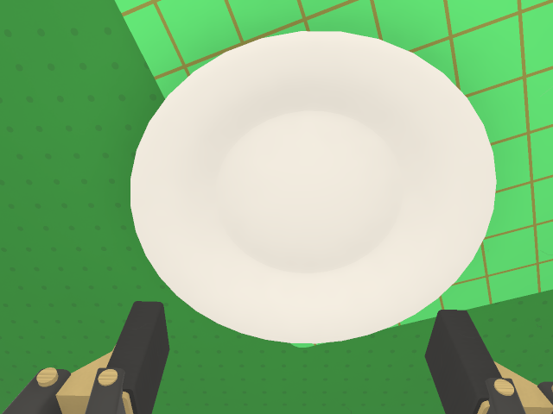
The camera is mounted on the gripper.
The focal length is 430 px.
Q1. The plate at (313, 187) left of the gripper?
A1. No.

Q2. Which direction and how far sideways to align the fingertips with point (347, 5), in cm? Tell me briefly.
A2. Close to 2.1 cm right.

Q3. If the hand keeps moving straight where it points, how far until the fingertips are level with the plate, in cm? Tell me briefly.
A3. Still 8.9 cm.

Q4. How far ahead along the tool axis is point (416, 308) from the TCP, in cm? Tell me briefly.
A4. I'd say 7.1 cm.

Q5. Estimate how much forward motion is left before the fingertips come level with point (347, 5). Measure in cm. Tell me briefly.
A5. Approximately 9.1 cm.

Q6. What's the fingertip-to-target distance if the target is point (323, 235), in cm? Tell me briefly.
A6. 9.4 cm away.

